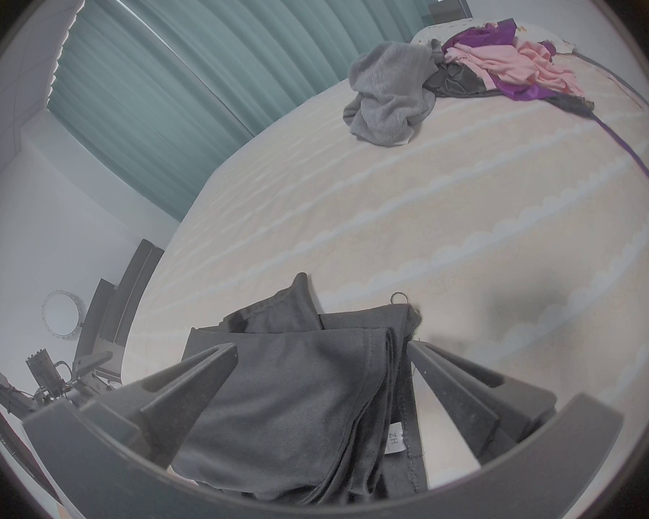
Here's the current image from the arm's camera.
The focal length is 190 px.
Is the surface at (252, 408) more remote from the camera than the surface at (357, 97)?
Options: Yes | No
No
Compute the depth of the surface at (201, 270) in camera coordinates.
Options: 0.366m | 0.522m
0.366m
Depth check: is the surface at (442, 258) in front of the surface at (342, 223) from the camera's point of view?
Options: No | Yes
Yes
